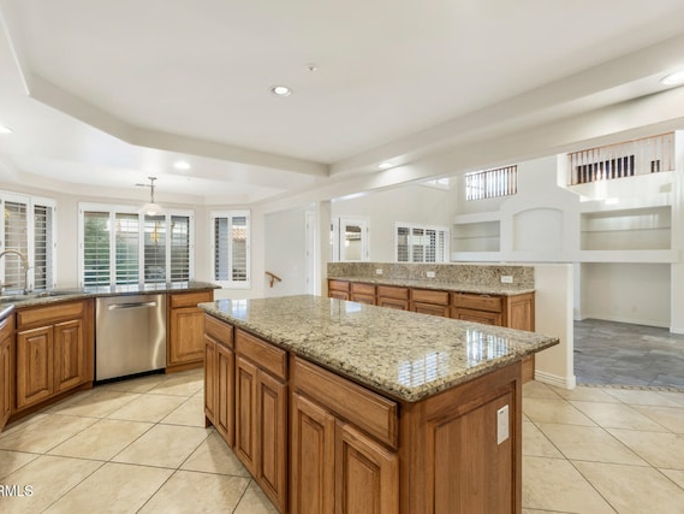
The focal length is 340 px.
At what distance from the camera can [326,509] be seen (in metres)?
1.28

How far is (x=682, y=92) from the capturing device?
6.94ft

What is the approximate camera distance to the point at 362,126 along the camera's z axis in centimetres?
314

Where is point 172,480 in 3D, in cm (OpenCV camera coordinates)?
(-98, 129, 194)

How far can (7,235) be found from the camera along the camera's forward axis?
14.5 ft

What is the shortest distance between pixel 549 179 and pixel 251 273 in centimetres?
679

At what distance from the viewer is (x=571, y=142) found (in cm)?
260

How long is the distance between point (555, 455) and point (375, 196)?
20.3ft

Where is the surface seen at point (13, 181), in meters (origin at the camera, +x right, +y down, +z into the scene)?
(-4.31, -1.00, 4.33)

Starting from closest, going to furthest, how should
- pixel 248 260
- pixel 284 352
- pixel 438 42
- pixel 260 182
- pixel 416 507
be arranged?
pixel 416 507
pixel 284 352
pixel 438 42
pixel 260 182
pixel 248 260

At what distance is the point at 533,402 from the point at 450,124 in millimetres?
2519

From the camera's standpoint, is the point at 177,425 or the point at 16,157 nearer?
the point at 177,425

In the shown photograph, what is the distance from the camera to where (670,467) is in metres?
2.10

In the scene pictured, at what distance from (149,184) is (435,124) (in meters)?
4.49

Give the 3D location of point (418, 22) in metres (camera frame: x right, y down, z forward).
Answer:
(0.39, -1.21, 1.77)

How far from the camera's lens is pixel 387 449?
1042mm

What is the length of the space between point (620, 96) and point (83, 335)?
4.64 m

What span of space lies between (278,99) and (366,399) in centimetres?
228

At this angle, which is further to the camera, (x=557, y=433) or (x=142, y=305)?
(x=142, y=305)

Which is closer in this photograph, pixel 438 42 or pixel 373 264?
pixel 438 42

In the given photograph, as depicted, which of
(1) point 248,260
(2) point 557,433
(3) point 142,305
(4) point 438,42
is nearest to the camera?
(4) point 438,42

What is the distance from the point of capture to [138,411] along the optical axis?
9.21ft

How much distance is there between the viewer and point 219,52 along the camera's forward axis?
1.96m
